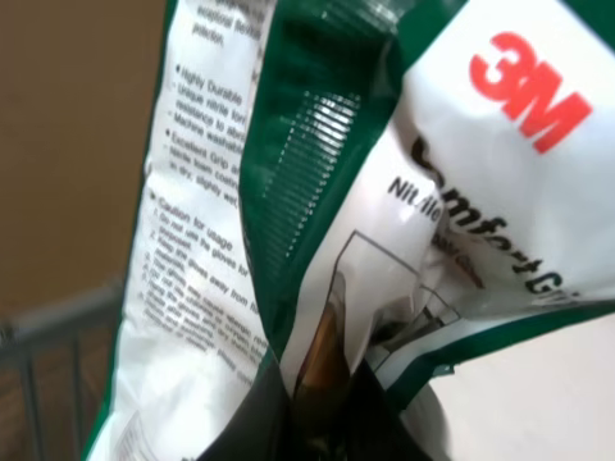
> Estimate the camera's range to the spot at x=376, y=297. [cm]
8.3
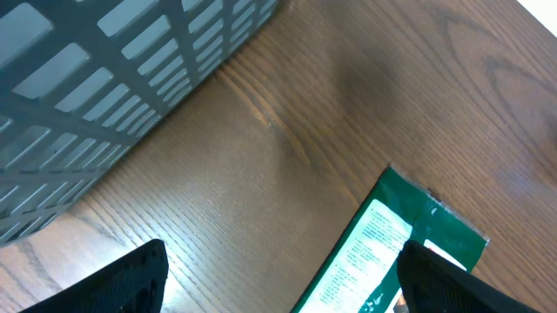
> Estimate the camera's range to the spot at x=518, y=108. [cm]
35.0
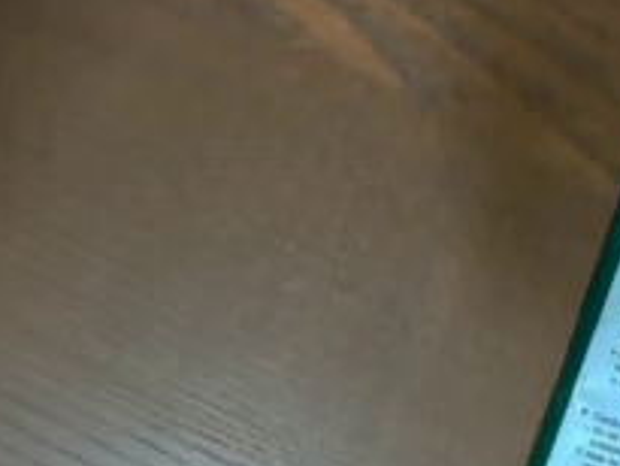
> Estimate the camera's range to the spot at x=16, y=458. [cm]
29.2
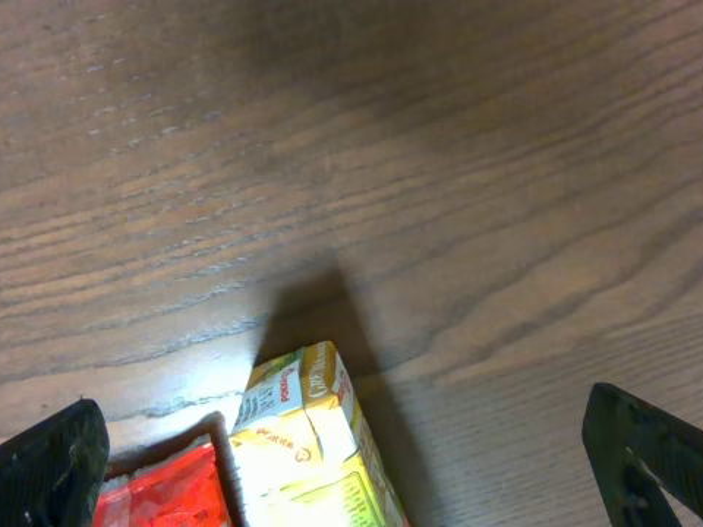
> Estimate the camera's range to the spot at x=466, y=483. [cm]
21.9
